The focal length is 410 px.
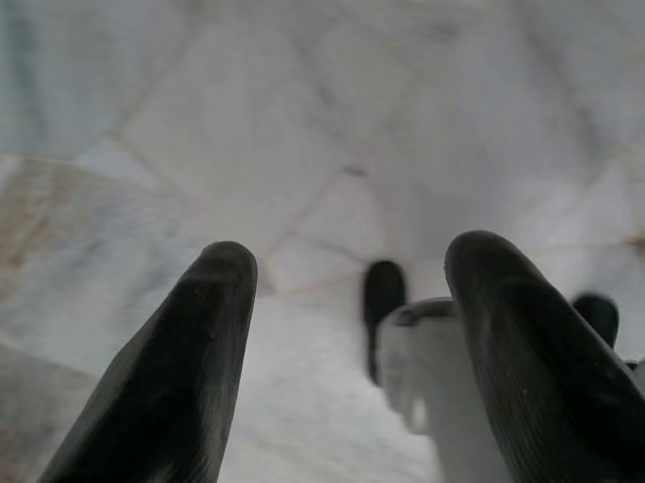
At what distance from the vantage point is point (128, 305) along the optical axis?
0.65 m

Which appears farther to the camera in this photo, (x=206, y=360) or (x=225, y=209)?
(x=225, y=209)

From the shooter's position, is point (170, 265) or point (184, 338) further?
point (170, 265)

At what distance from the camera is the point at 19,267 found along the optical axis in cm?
66.1

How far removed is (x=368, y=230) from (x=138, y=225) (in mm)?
359

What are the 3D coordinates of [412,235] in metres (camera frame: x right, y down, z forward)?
(0.131, -0.010, 0.621)

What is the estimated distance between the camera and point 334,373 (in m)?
0.64

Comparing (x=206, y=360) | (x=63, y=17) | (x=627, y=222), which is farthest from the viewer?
(x=63, y=17)

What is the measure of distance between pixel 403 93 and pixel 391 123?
4.9cm

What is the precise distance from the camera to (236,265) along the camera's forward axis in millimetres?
86

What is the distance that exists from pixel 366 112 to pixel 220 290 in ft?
1.92

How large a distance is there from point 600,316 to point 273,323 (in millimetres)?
488

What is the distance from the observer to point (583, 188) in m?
0.61

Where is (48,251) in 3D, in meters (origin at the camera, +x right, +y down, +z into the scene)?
(-0.447, 0.013, 0.654)

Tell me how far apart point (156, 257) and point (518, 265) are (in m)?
0.64

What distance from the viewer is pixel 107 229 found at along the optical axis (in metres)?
0.64

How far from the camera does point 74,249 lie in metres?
0.65

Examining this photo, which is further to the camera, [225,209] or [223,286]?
[225,209]

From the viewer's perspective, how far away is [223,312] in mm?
70

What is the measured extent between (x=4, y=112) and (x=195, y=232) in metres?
0.47

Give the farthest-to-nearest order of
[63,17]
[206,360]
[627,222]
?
1. [63,17]
2. [627,222]
3. [206,360]

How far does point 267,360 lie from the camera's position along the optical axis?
64.1 centimetres

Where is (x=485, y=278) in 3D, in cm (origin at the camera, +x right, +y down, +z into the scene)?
(3.3, 0.7, 8.4)
